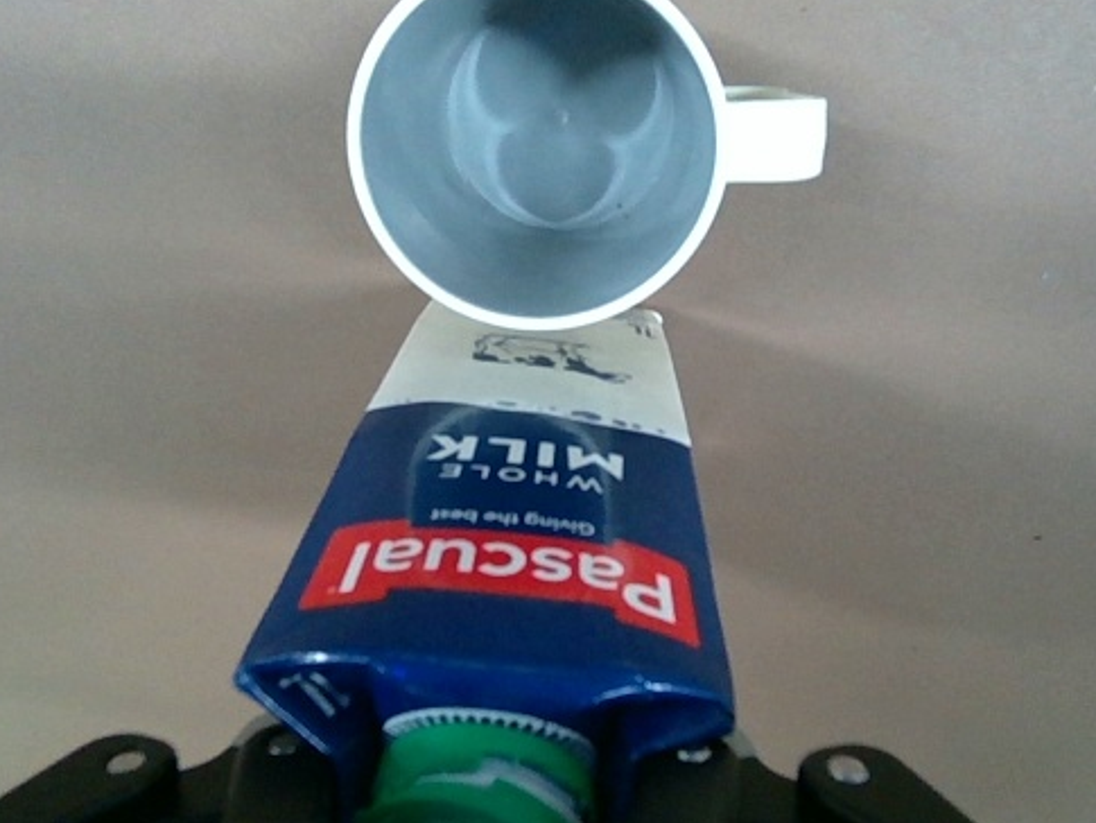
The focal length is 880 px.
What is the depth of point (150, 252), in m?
0.303
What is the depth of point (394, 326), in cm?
30.7
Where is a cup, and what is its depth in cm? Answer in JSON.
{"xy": [550, 139], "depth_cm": 28.1}
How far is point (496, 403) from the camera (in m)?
0.163
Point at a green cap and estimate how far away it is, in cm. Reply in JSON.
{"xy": [475, 817], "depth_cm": 10.0}
